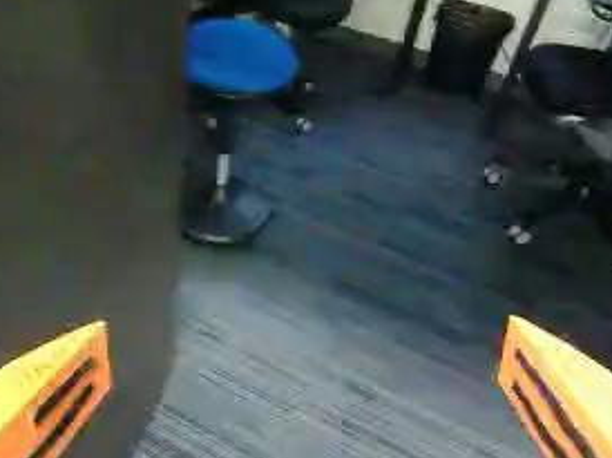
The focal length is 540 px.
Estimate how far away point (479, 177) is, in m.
2.13
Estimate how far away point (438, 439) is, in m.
1.18
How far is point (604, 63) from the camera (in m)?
1.77
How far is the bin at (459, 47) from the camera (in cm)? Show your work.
Real size: about 32.7 cm
Edges: (431, 40), (494, 56)
Size in the image = sqrt((494 - 431)^2 + (56 - 40)^2) = 65 px
Distance from the camera = focal length * real size / size in the image = 540 * 32.7 / 65 = 271.7 cm
